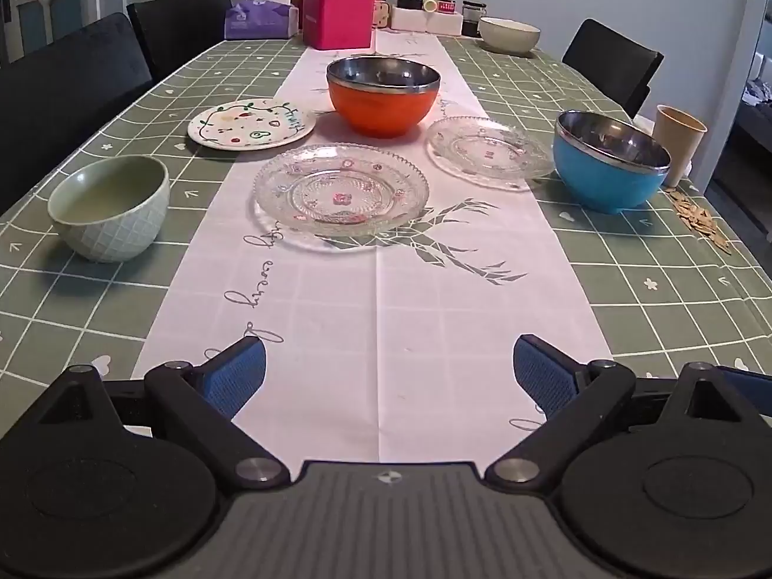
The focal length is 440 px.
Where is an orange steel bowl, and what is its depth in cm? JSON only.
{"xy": [381, 94], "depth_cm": 42.3}
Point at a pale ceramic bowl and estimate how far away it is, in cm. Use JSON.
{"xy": [99, 224], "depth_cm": 23.4}
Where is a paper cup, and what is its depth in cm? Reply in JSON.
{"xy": [676, 128], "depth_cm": 43.1}
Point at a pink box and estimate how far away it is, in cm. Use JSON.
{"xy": [335, 16], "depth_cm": 77.4}
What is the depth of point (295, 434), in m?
0.200
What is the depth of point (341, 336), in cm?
25.5
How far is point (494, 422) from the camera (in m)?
0.214
